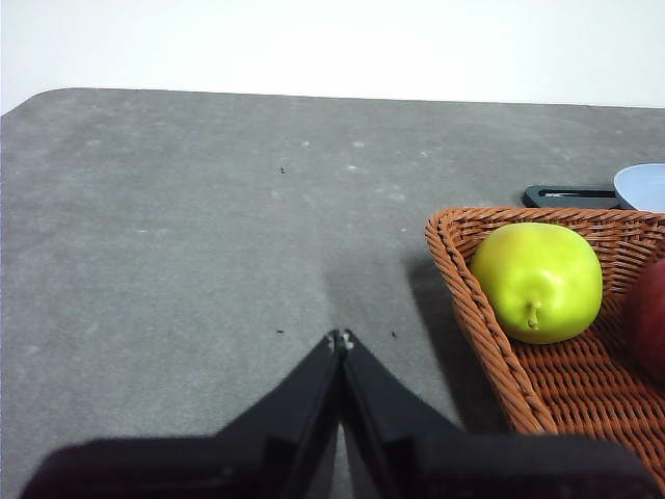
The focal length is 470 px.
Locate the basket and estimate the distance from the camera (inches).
468,281, 10.0 inches

